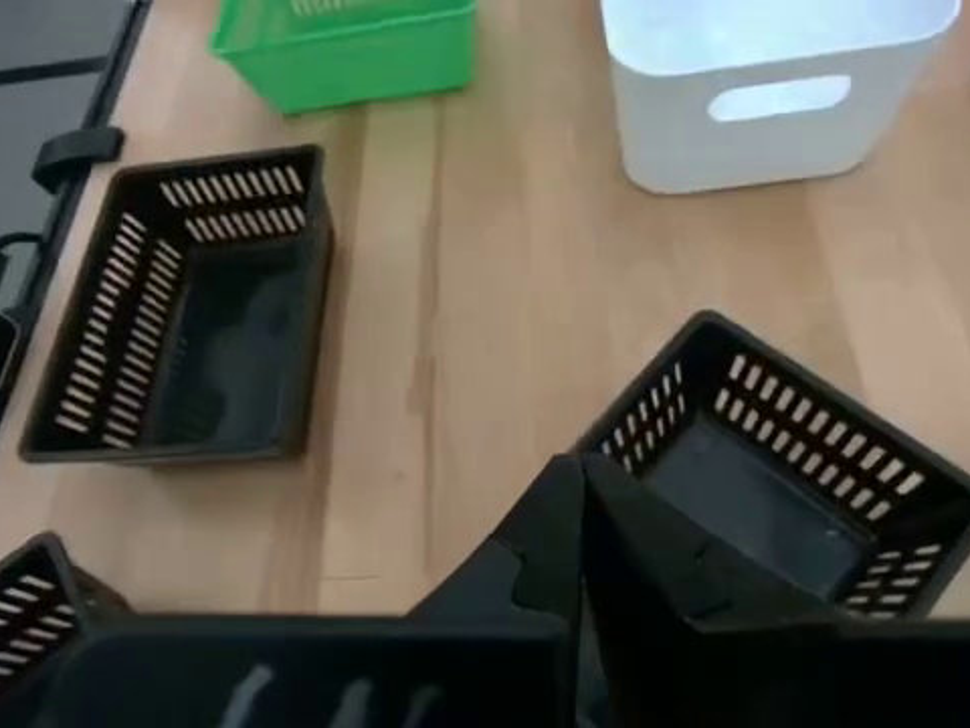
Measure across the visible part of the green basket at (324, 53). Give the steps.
Actual span ≈ 13.6 cm
Edges: (219, 56), (471, 56)
Apparent span = 471 - 219 = 252 px
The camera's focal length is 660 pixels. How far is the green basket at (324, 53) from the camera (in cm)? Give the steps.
Distance from the camera = focal length · actual span / apparent span = 660 · 13.6 / 252 = 35.6 cm
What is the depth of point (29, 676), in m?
0.27
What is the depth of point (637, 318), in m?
0.30
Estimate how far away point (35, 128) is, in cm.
176.4
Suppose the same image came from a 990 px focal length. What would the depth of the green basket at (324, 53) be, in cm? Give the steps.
Distance from the camera = focal length · actual span / apparent span = 990 · 13.6 / 252 = 53.4 cm
